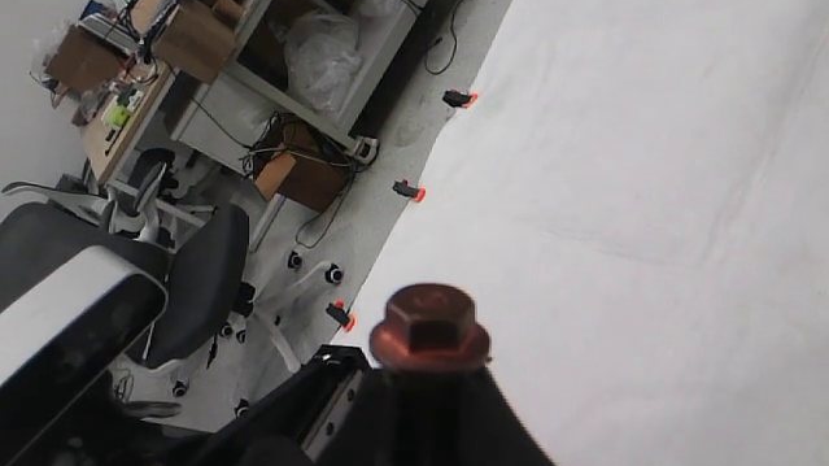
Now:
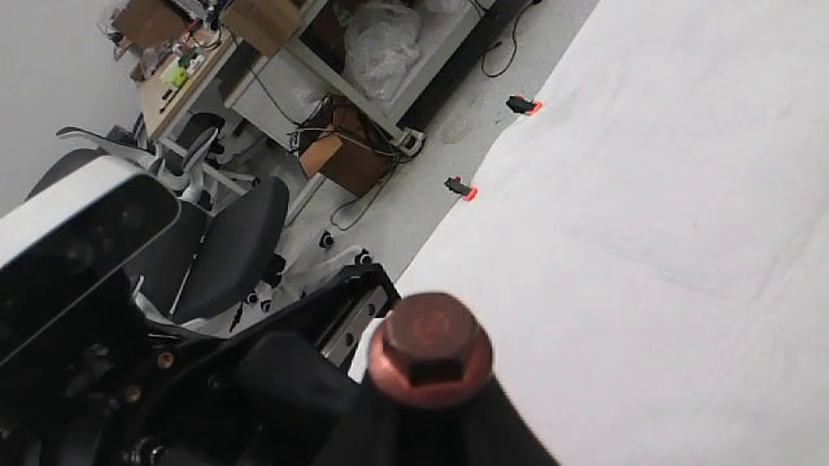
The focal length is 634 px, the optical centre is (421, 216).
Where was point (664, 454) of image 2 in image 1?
[636, 432]
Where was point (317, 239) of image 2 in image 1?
[284, 261]
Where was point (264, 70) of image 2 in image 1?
[206, 98]
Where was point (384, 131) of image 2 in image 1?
[337, 143]
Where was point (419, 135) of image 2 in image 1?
[373, 142]
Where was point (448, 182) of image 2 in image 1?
[395, 186]
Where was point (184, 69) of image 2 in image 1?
[124, 107]
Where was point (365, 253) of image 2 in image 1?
[334, 269]
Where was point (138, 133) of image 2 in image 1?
[87, 178]
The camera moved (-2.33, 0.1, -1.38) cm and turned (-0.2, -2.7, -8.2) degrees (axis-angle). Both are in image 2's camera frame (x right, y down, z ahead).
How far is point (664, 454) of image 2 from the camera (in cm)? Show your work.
Match in image 1: (636, 432)
Lens distortion: small
With the camera's turn undone = (636, 432) rotated by (0.2, 2.7, 8.2) degrees = (636, 464)
Shift in x = 636 - 664 = -28 px
Pixels from centre = 636 - 421 = 215 px
Depth = (focal length · move right - pixels from centre · move ahead) / shift = (634 · (-2.33) - 215 · (-1.38)) / (-28) = (-1477.22 - (-296.7)) / (-28) = -1180.52 / (-28) = 42.2 cm
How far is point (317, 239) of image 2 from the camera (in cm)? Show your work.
Match in image 1: (284, 261)
Lens distortion: small
With the camera's turn undone = (284, 261) rotated by (0.2, 2.7, 8.2) degrees = (310, 241)
Shift in x = 310 - 317 = -7 px, too small to triangulate
Estimated depth ≈ 291.6 cm
